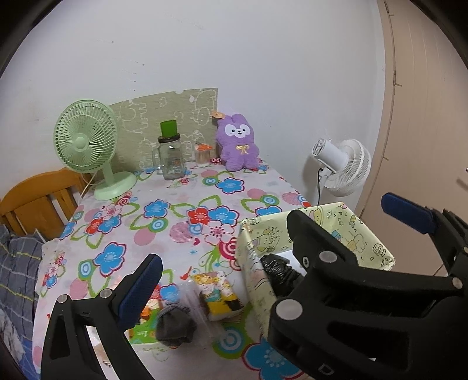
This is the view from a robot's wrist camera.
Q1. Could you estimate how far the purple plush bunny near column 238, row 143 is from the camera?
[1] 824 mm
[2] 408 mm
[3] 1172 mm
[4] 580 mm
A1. 4

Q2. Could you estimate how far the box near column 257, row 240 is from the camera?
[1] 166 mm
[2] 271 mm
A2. 2

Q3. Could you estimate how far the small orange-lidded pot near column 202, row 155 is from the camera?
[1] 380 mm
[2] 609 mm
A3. 2

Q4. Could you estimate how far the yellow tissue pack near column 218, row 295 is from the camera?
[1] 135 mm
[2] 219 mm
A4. 2

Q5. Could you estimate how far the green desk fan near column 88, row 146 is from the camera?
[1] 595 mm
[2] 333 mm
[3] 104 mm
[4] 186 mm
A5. 2

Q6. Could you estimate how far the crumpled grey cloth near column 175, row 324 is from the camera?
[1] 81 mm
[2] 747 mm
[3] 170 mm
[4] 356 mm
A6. 3

